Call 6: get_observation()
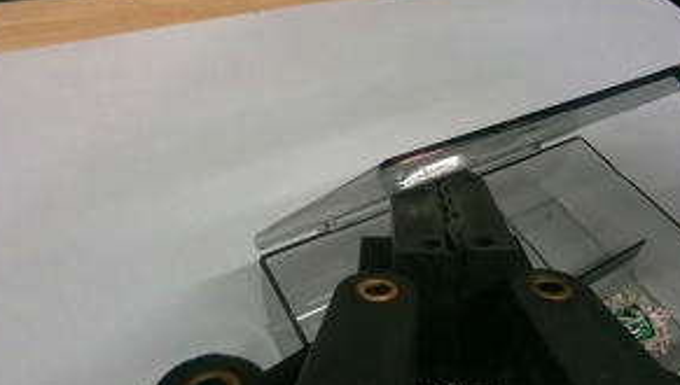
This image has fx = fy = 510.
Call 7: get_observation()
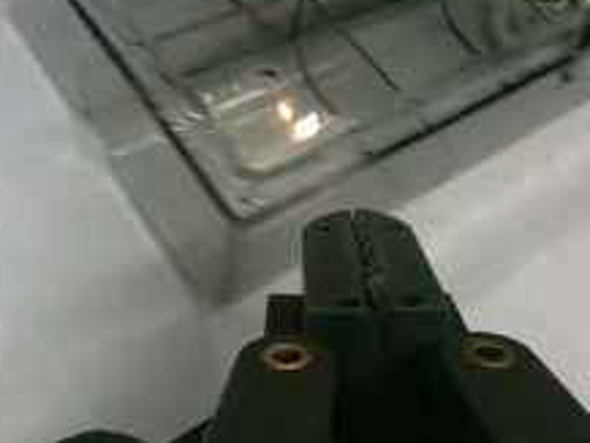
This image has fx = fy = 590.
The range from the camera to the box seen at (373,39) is 0.186 metres.
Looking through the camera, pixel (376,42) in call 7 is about 0.186 metres away.
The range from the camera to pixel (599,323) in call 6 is 0.062 metres.
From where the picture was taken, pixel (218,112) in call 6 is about 0.312 metres away.
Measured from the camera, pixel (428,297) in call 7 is 0.080 metres away.
